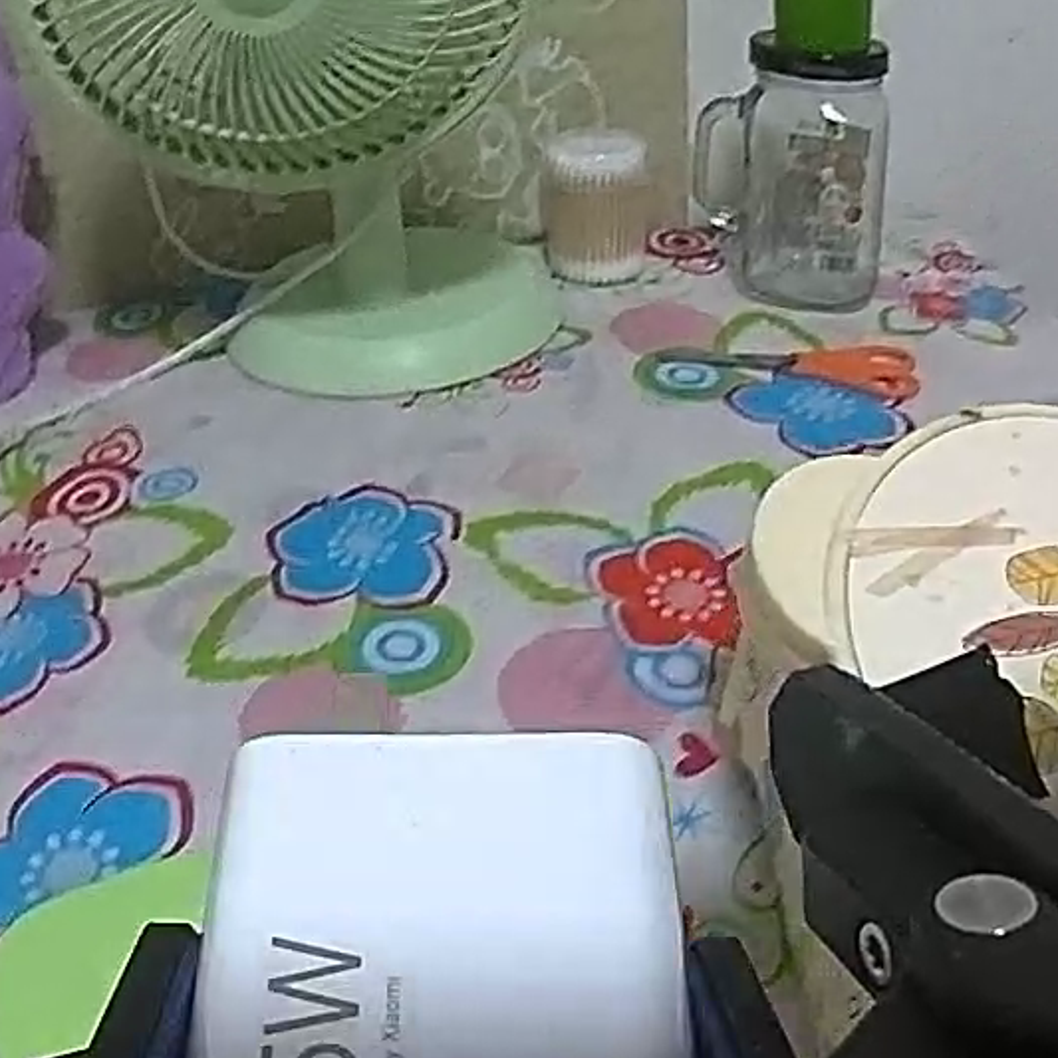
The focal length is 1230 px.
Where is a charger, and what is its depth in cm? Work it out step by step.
Position in the image: (441, 1023)
Edge pixels: (189, 1029), (693, 1038)
Size in the image = sqrt((693 - 189)^2 + (1038 - 1029)^2) = 504 px
Actual size ≈ 4.3 cm
Depth = focal length * actual size / size in the image = 1230 * 4.3 / 504 = 10.5 cm
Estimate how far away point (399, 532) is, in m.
0.478
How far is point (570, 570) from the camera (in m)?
0.450
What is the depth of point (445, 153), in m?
0.677
